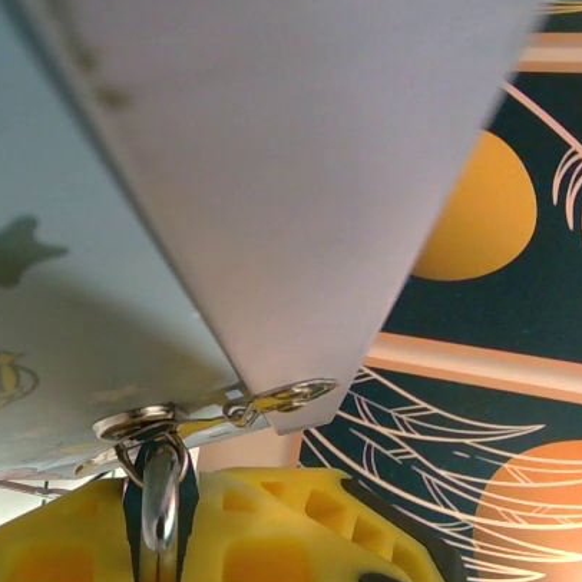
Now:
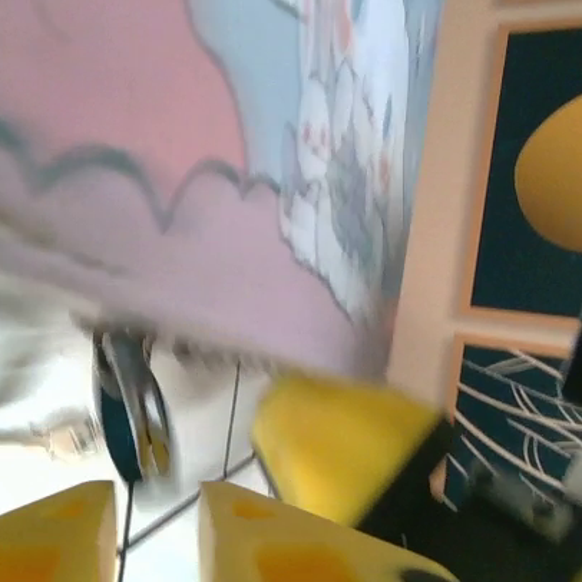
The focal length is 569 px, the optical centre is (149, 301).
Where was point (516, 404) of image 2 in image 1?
[357, 413]
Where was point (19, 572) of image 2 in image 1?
on the gripper
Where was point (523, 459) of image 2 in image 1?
[362, 465]
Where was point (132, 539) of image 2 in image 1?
out of view
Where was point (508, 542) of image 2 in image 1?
out of view
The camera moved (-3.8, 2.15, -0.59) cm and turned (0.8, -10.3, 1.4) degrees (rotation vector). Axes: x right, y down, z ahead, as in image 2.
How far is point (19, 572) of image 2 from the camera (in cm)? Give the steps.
Match in image 1: it moves with the camera, so can't triangulate
Depth by eye ~ 6.5 cm
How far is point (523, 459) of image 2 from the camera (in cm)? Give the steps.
Match in image 1: (362, 465)
Lens distortion: too large to triangulate
Depth by eye ~ 60.7 cm
